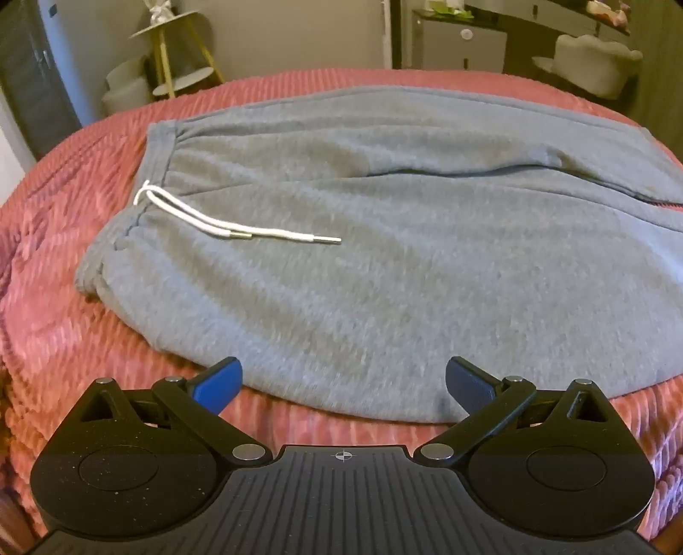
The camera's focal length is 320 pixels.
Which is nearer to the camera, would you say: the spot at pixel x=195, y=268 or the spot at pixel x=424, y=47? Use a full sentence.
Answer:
Of the two, the spot at pixel x=195, y=268 and the spot at pixel x=424, y=47, the one nearest the camera is the spot at pixel x=195, y=268.
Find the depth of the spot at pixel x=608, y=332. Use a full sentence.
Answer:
The estimated depth of the spot at pixel x=608, y=332 from the camera is 23.1 centimeters.
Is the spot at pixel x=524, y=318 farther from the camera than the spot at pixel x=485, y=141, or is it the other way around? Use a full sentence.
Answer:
Measured from the camera, the farther of the spot at pixel x=524, y=318 and the spot at pixel x=485, y=141 is the spot at pixel x=485, y=141.
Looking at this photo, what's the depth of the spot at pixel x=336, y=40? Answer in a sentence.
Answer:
The camera's distance to the spot at pixel x=336, y=40 comes out to 155.9 centimeters.
